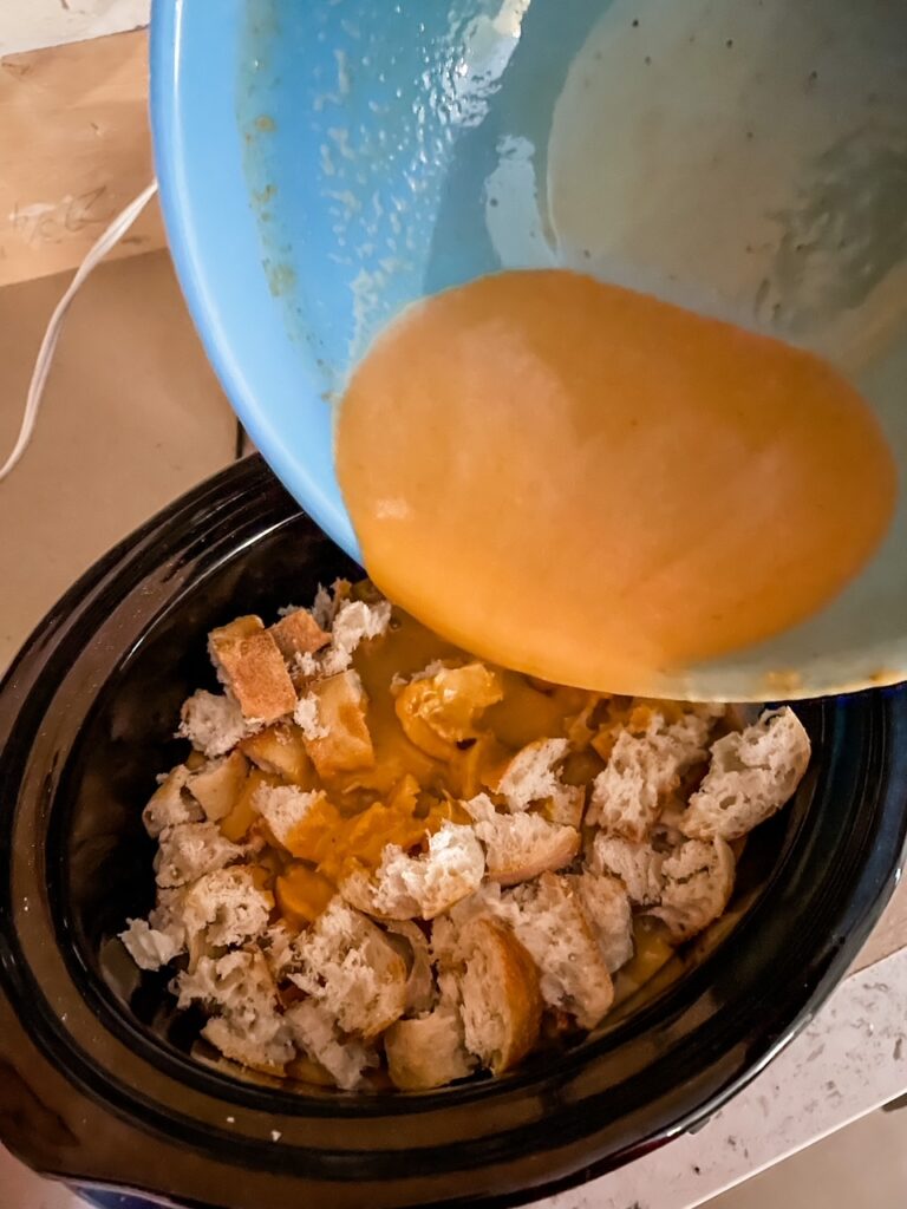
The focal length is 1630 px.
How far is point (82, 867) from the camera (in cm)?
59.7
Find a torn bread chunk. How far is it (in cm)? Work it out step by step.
Position in the image: (497, 995)
Opposite edges: (487, 916), (506, 1069)
Size in the image = sqrt((506 - 487)**2 + (1069 - 916)**2) = 154 px
Real size ~ 5.5 cm
Depth = focal length * real size / size in the image = 1630 * 5.5 / 154 = 58.2 cm
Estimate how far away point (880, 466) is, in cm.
52.8
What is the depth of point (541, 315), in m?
0.559
